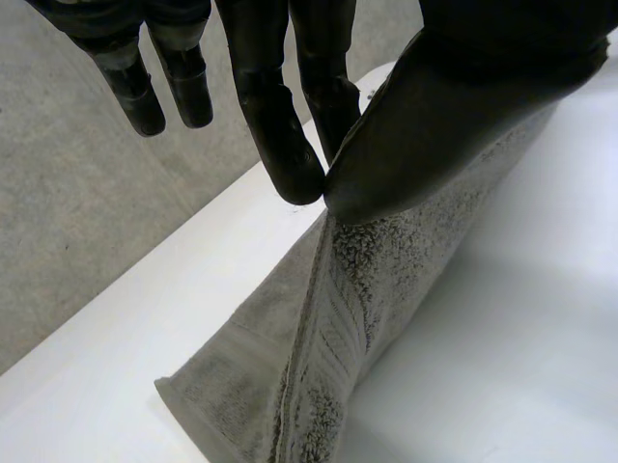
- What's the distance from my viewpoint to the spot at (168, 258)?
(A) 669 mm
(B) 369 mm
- A
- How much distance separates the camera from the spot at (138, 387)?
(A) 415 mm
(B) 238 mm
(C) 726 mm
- A
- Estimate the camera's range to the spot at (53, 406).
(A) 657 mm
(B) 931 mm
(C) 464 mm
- C
